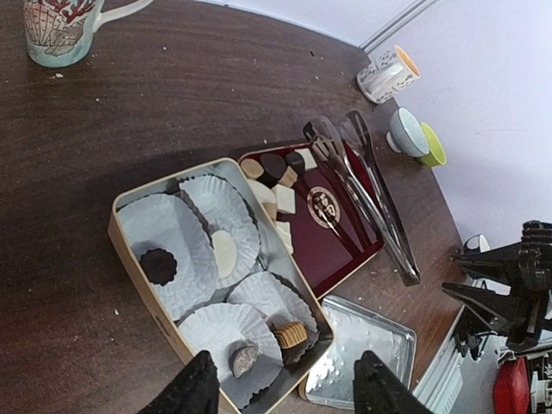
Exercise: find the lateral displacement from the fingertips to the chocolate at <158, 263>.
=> In the left-right direction, the chocolate at <158, 263> is displaced from the claw by 9.7 cm left.
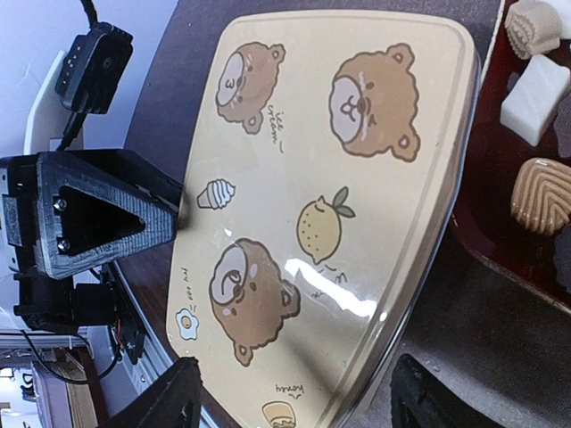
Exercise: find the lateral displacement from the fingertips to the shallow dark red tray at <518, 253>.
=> In the left-right direction, the shallow dark red tray at <518, 253> is displaced from the claw by 9.2 cm right.
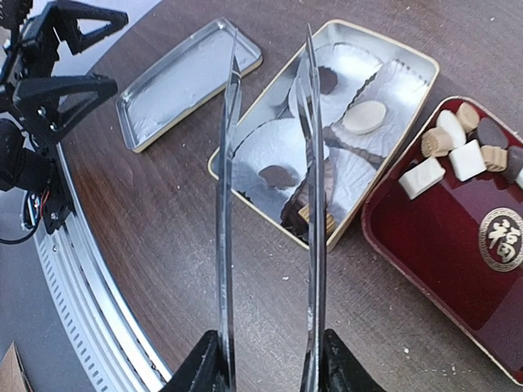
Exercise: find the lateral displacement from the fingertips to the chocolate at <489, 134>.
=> In the left-right direction, the chocolate at <489, 134> is displaced from the claw by 19.3 cm right.
